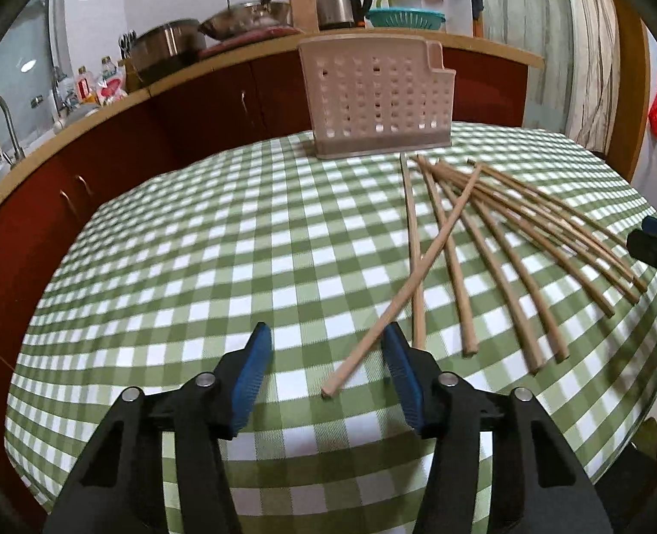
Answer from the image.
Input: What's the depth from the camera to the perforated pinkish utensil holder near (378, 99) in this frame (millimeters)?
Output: Maybe 243 mm.
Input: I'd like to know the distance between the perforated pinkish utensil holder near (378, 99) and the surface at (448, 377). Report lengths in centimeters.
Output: Estimated: 27.5 cm.
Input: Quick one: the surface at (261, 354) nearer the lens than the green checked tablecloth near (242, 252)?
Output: yes
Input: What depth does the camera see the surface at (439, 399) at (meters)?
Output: 0.072 m.
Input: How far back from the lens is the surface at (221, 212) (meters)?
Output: That's 0.238 m.
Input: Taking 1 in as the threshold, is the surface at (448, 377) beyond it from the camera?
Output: yes
